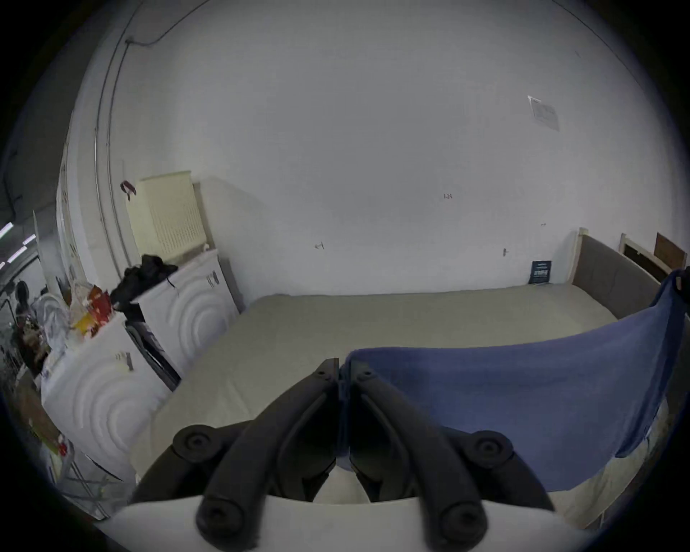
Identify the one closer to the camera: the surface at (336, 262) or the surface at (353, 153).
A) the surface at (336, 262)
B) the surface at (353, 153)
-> B)
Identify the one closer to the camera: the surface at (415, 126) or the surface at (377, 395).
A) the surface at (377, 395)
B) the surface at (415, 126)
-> A)
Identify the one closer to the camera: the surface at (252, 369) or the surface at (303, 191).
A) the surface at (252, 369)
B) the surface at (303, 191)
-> A)
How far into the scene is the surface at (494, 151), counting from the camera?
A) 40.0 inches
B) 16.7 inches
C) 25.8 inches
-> C)
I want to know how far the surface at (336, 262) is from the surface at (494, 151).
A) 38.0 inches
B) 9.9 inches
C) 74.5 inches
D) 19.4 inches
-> A)
